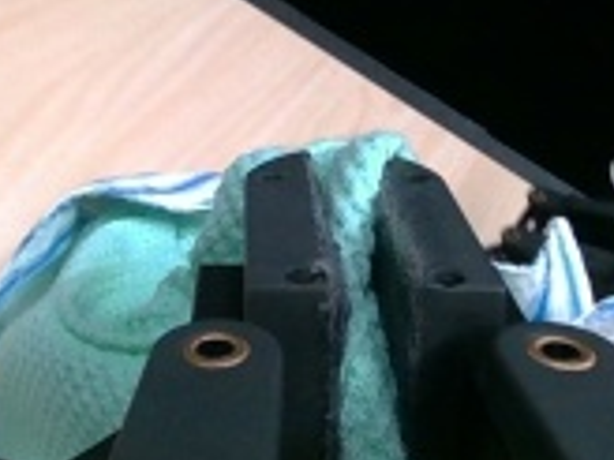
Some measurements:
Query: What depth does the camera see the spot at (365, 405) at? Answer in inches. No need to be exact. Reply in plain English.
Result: The range from the camera to the spot at (365, 405) is 3 inches.
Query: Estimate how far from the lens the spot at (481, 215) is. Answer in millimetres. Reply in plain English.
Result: The spot at (481, 215) sits 435 millimetres from the camera.
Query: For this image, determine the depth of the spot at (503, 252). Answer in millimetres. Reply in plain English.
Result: Looking through the camera, the spot at (503, 252) is about 353 millimetres away.
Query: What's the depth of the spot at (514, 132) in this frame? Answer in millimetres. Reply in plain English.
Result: Looking through the camera, the spot at (514, 132) is about 1318 millimetres away.
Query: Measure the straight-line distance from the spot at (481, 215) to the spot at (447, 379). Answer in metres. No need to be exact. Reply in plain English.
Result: Measured in 3D, the distance from the spot at (481, 215) to the spot at (447, 379) is 0.36 metres.
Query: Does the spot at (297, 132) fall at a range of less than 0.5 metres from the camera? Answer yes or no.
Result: Yes
